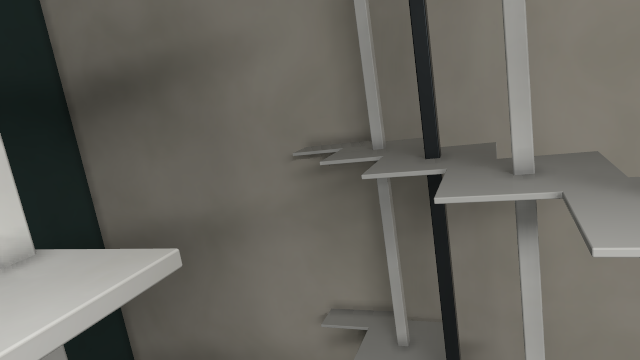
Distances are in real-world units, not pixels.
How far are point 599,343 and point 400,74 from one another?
0.99 m

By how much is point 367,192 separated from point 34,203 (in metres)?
1.26

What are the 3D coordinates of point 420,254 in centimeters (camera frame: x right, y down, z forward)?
(32.8, 24.3, 144.2)

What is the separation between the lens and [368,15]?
114.0 cm

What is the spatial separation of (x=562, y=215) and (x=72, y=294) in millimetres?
1260

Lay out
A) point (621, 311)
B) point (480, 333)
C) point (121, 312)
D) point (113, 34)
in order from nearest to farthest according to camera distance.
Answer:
point (621, 311), point (480, 333), point (113, 34), point (121, 312)

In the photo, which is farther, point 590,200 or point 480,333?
point 480,333

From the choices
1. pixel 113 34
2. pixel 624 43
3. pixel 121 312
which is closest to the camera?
pixel 624 43

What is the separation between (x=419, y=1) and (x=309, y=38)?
0.56 metres

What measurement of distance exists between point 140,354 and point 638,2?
2.25 meters

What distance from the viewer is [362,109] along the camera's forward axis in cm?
139.4

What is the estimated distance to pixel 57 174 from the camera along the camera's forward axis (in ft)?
5.82

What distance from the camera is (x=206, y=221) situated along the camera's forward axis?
1.72 meters

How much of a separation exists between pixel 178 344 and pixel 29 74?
1256 millimetres

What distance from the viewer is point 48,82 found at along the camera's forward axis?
176.5cm

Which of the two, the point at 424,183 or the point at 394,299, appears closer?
the point at 394,299

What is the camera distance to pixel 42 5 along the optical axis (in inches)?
69.06

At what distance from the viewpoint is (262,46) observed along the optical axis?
1.46m

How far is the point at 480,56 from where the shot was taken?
1.24 m

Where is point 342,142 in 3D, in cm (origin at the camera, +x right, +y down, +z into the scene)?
(7.4, -12.3, 144.5)

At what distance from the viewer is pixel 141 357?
205.2 cm

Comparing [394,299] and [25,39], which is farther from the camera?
[25,39]

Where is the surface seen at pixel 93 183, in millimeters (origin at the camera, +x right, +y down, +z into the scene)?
(-969, 15, 1891)
